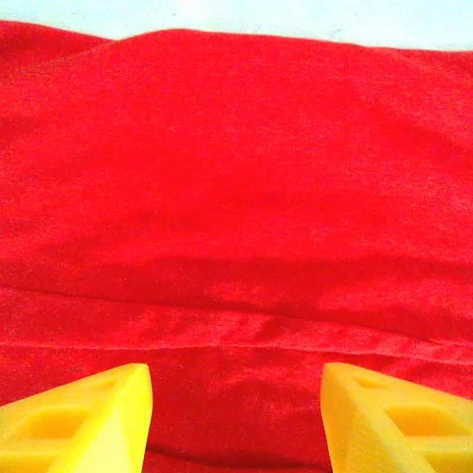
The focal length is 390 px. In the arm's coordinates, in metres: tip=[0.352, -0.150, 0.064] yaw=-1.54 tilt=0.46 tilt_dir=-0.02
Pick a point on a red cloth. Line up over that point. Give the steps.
Red cloth: at (235, 212)
Going straight down, the gripper lands at: (232, 339)
Error right in the image ≈ 0.000 m
Error up in the image ≈ 0.044 m
Image right, in the arm's axes = (cos(yaw), sin(yaw)) = (cos(-1.54), sin(-1.54)) = (0.031, -1.000)
Image up, in the arm's axes = (-sin(yaw), cos(yaw)) = (1.000, 0.031)
Move = error right × image right + error up × image up = 0.000 × (0.031, -1.000) + 0.044 × (1.000, 0.031) = (0.044, 0.001) m
Goal = tip + move = (0.352, -0.150) + (0.044, 0.001) = (0.396, -0.149) m
Distance to move = √(0.044² + 0.001²) = 0.044 m
Lined up already (within 0.02 m)? 0.044 ≥ 0.02, so no
